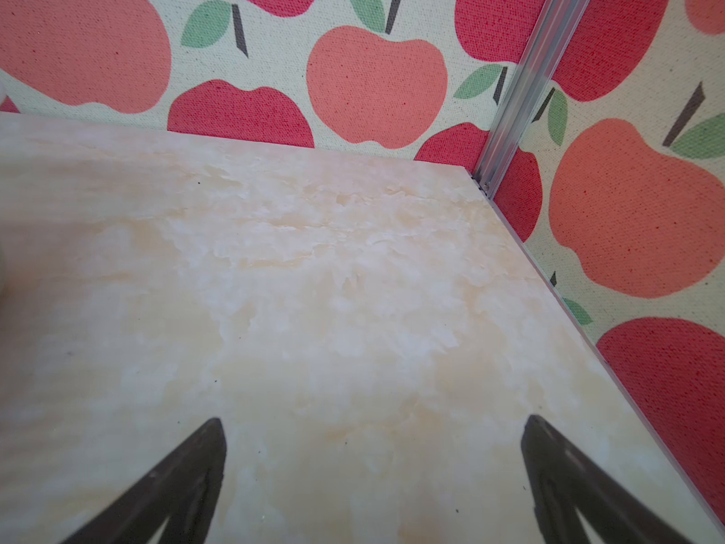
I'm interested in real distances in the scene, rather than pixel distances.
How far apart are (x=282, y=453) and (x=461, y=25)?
44.7 centimetres

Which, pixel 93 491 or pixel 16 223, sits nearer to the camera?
pixel 93 491

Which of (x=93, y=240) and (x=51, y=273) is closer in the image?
(x=51, y=273)

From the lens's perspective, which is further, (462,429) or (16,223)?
(16,223)

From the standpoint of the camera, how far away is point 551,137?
0.37 metres

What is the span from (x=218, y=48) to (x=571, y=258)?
464mm

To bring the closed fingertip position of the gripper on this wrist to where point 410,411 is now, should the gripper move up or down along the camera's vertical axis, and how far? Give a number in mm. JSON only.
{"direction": "down", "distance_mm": 33}

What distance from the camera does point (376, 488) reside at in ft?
0.52

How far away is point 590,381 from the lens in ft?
0.73

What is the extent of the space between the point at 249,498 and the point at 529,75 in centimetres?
48.5

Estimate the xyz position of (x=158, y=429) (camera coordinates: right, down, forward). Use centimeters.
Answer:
(-10.2, 7.4, 16.0)

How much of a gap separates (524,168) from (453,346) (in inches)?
12.39

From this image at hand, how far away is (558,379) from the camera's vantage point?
0.724 ft

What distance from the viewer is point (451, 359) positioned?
21.7cm

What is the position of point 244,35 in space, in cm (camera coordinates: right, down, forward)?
(-13.3, -25.2, 34.0)

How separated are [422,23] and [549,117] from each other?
0.19 m

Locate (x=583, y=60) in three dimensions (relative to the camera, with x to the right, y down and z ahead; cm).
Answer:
(25.2, -22.5, 32.7)

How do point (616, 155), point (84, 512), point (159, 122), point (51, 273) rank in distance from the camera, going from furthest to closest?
point (159, 122) → point (616, 155) → point (51, 273) → point (84, 512)

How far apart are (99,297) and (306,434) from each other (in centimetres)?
15.8

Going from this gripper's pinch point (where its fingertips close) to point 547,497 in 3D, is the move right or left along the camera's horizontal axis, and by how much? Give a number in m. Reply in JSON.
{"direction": "right", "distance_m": 0.048}

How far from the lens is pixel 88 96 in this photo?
0.36 metres

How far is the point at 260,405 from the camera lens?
0.18 metres

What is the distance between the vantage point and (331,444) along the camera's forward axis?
169 mm

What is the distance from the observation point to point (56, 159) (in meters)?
0.29

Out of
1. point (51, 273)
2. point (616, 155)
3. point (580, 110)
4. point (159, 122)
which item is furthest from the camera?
point (159, 122)

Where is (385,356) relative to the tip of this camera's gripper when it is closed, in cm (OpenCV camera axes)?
(1.4, 0.7, 11.4)

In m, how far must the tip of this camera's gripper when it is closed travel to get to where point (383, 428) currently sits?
0.09
